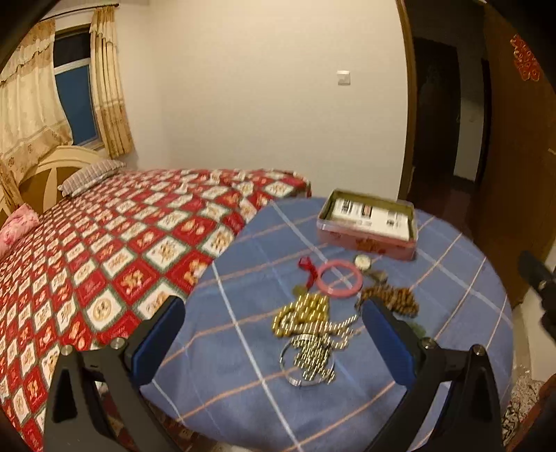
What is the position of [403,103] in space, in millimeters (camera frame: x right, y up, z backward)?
(846, 861, -974)

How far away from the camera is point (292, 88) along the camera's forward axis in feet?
4.062

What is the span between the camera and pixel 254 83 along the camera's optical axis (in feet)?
4.305

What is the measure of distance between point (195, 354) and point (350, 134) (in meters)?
1.489

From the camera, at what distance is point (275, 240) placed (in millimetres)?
416

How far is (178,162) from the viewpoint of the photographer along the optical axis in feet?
6.817

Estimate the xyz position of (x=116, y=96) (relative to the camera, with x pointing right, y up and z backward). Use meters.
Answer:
(-1.510, 1.364, -1.304)

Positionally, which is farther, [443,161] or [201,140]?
[443,161]

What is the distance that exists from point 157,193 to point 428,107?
3.077 meters

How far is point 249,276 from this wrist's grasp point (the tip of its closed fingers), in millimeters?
217

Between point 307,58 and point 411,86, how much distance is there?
2.366 ft

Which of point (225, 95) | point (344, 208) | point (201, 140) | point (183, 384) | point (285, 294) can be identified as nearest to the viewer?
point (183, 384)

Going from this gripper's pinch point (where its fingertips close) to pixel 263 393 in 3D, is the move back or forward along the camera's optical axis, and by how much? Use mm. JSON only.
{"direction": "forward", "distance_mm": 56}

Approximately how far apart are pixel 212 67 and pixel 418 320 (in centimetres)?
201.8

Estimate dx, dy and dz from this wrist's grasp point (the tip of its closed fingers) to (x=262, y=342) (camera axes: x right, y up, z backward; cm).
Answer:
(-1.1, -9.8, -11.4)

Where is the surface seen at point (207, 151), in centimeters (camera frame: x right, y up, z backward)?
(-60.5, 81.4, -183.9)

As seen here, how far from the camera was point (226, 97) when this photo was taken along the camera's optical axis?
145.9 centimetres

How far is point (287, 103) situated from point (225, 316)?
1510 millimetres

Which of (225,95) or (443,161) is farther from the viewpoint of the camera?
(443,161)

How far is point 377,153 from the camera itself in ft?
4.117

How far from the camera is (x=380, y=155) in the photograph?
125.5cm

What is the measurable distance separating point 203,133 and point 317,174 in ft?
3.640

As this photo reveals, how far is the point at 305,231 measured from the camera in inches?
17.20

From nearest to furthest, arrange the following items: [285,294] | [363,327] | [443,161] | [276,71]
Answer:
[363,327]
[285,294]
[276,71]
[443,161]

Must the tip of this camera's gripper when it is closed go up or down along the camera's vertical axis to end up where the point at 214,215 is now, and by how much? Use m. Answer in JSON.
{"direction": "up", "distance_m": 0.090}

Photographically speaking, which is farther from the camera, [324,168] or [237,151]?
[237,151]

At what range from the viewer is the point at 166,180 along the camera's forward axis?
0.882m
